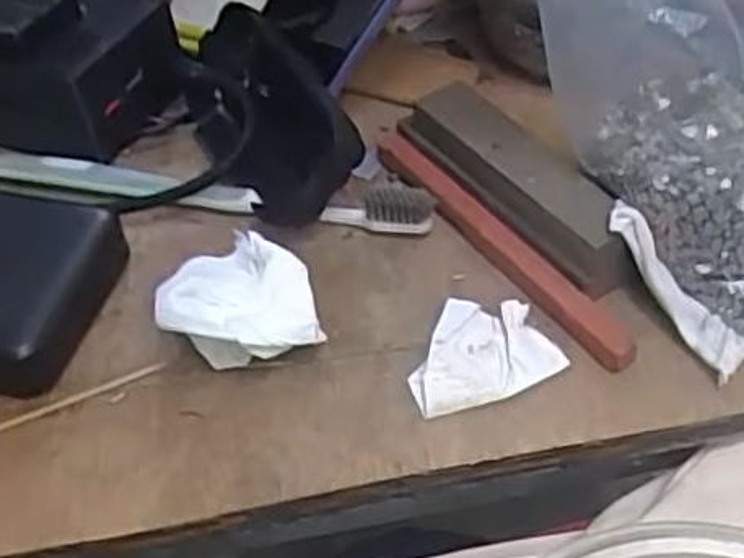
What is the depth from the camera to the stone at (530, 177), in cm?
37.9
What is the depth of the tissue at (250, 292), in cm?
33.3
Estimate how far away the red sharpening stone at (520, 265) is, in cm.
37.3
